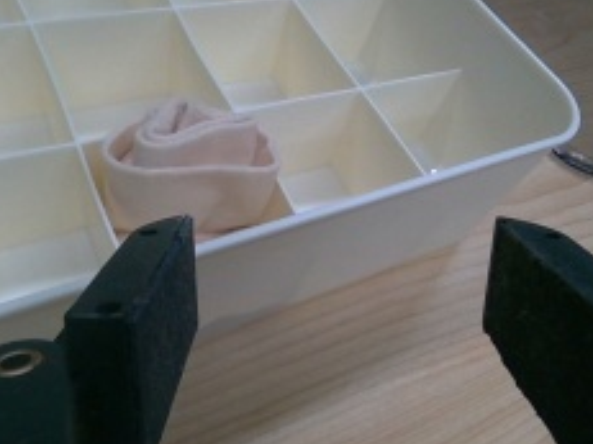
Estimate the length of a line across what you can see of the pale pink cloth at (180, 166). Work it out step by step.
Physical size ~ 5.2 cm
Endpoints: (106, 166), (278, 166)
Size in pixels = 278 - 106 = 172 px
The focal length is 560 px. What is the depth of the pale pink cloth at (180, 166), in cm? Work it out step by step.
Depth = focal length * physical size / size in pixels = 560 * 5.2 / 172 = 16.9 cm
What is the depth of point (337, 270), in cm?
21.0
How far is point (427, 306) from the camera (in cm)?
23.9
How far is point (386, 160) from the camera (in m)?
0.23
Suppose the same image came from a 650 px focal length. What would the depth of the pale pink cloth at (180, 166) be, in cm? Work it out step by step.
Depth = focal length * physical size / size in pixels = 650 * 5.2 / 172 = 19.7 cm
